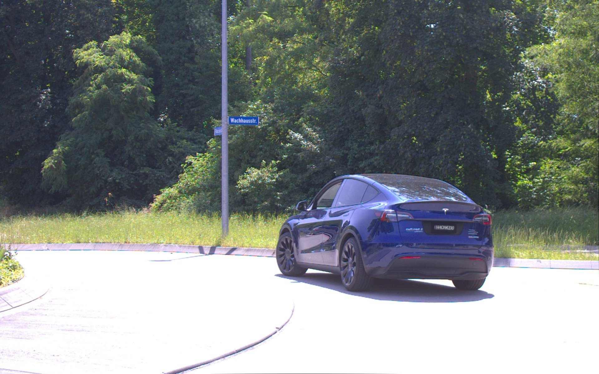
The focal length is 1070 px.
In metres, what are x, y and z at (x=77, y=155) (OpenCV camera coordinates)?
(-9.79, -1.23, 47.60)

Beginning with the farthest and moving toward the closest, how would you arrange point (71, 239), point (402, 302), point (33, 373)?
1. point (71, 239)
2. point (402, 302)
3. point (33, 373)

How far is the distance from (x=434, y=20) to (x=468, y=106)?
10.5 feet

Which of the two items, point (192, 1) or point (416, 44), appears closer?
point (416, 44)

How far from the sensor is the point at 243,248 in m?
24.5

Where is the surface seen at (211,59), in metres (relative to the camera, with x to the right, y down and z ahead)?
(-4.22, -6.04, 52.58)

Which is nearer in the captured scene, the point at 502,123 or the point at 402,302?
the point at 402,302

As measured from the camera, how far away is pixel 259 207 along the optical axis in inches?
1462

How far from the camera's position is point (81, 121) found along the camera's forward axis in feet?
162

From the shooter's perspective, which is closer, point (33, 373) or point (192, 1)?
point (33, 373)

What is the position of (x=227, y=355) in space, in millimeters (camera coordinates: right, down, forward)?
(-571, 1391, 8700)

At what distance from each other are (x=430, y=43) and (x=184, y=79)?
24.7 meters

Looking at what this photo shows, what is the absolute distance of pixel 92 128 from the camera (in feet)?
160

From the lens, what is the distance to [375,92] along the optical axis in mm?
36579

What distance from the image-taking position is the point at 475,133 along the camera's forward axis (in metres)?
32.9

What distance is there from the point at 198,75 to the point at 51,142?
8318mm

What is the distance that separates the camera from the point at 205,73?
5408 centimetres

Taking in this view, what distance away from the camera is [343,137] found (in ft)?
122

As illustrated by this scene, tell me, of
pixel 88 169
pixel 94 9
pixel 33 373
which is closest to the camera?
pixel 33 373

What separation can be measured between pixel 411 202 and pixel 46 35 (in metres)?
44.3

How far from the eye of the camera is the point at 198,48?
55872mm

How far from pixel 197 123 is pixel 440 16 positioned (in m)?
25.4

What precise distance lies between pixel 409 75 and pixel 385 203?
2198 centimetres
